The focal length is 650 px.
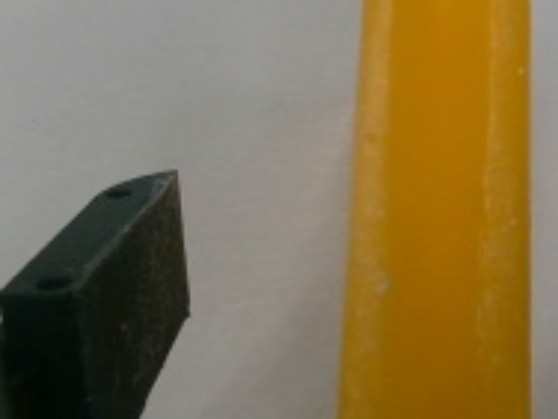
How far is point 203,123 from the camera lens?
0.590 ft

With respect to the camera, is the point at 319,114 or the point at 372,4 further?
the point at 319,114

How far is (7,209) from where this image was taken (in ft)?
0.587

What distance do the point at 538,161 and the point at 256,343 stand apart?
8.9 cm

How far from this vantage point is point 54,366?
0.077 metres

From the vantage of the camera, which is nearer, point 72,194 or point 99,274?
point 99,274

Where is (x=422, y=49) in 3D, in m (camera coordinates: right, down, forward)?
(0.025, -0.027, 0.109)

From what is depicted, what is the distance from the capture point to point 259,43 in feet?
0.605

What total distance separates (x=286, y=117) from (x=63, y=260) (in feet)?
0.343

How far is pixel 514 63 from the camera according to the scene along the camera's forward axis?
4.23 inches

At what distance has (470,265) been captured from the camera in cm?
9.9

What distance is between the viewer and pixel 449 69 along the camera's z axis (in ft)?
0.353

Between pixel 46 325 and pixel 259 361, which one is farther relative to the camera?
pixel 259 361

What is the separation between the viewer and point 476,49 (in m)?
0.108

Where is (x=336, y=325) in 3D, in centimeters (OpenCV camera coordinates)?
(1.5, 2.9, 16.2)

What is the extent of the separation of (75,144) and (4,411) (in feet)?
0.406

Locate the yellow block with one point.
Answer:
(440, 277)

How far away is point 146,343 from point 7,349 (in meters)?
0.022
